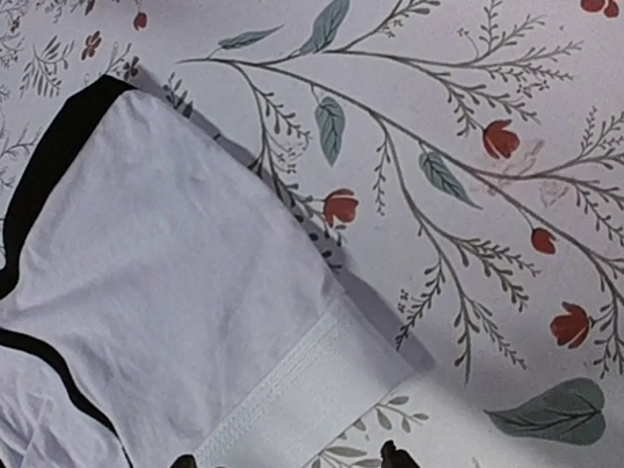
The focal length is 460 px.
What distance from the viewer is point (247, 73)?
16.6 centimetres

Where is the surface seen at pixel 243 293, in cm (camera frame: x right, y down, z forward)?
(-2.3, 2.0, 15.6)

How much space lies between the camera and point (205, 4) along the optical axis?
7.14 inches

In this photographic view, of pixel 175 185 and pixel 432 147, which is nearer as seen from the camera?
pixel 432 147

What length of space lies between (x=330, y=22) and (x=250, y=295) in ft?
0.327

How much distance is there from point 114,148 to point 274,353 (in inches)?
4.48

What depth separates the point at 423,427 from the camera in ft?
0.410

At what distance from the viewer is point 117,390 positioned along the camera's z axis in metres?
0.178

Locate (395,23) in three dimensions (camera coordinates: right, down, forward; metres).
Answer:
(0.028, -0.070, 0.142)

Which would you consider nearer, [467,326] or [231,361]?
[467,326]

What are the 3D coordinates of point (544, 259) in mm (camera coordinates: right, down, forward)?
(64, 7, 116)

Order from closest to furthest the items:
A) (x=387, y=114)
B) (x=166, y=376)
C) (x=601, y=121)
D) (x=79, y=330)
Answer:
(x=601, y=121)
(x=387, y=114)
(x=166, y=376)
(x=79, y=330)

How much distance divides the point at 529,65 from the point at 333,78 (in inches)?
2.54

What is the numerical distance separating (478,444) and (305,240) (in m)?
0.082

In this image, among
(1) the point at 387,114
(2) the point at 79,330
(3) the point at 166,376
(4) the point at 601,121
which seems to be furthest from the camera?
(2) the point at 79,330

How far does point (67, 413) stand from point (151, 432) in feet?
0.206

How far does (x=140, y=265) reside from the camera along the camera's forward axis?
0.180m

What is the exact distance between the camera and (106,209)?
0.191 metres

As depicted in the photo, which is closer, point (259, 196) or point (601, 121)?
point (601, 121)

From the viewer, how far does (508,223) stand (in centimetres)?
12.2

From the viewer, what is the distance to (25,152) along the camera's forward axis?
23.6cm

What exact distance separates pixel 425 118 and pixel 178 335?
11.7cm

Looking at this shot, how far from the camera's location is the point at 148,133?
0.181 meters
